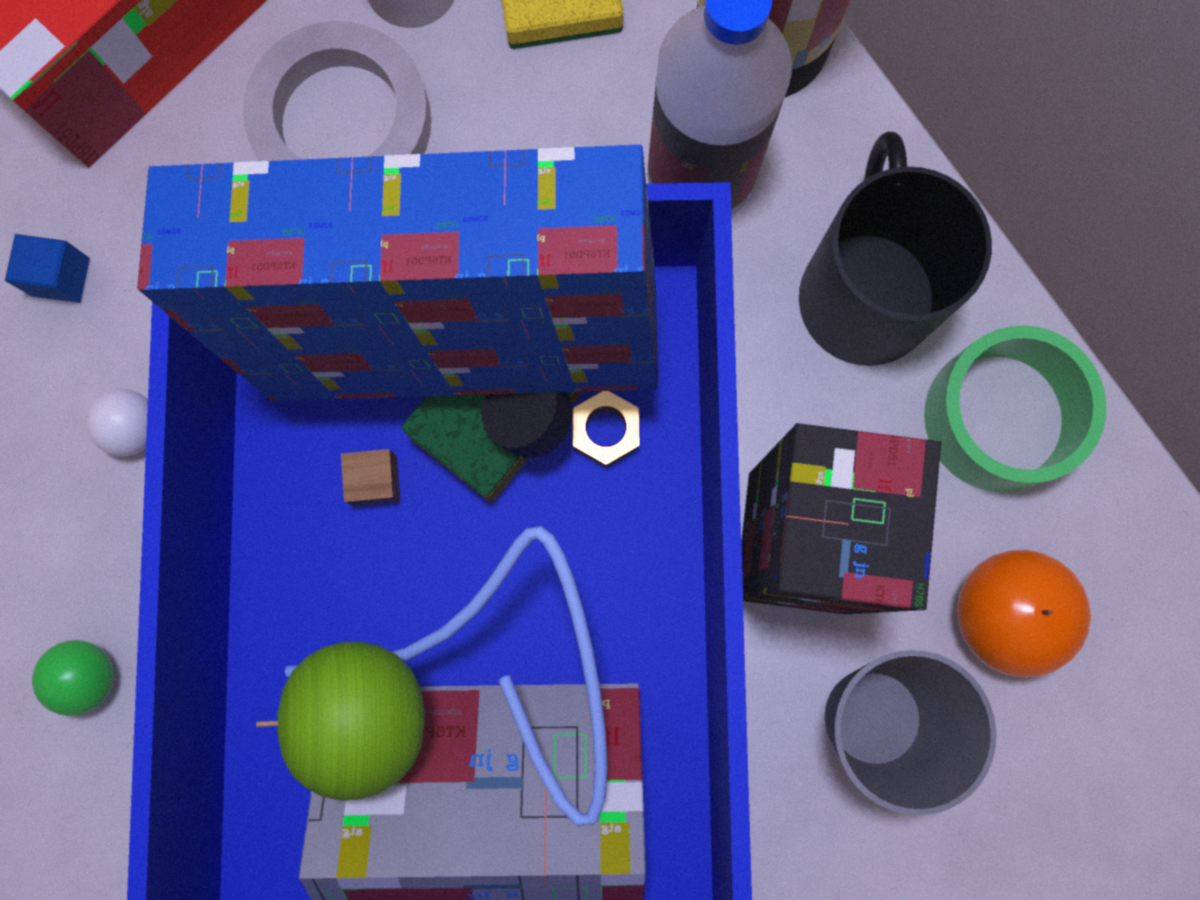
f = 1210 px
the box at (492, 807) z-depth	0.63 meters
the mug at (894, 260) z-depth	0.75 meters
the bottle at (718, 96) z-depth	0.59 meters
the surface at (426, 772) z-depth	0.64 meters
